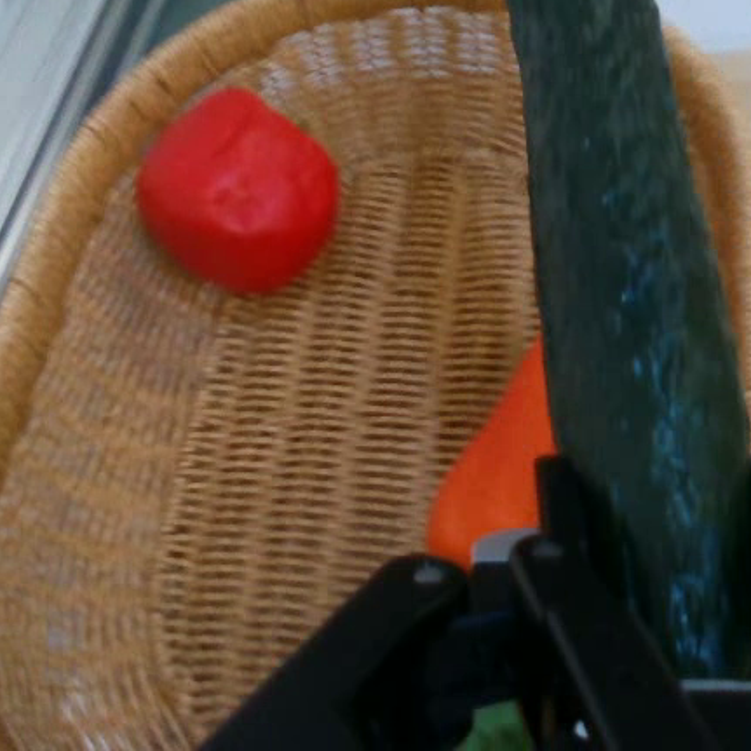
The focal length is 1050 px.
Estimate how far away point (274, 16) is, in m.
0.470
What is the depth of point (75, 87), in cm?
54.3
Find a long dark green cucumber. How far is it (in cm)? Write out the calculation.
Location: (647, 403)
Edge pixels: (540, 309), (719, 279)
Apparent size = √((719 - 540)² + (309 - 279)²) = 181 px
Actual size ≈ 2.9 cm
Distance = focal length × actual size / apparent size = 1050 × 2.9 / 181 = 16.8 cm
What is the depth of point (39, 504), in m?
0.400
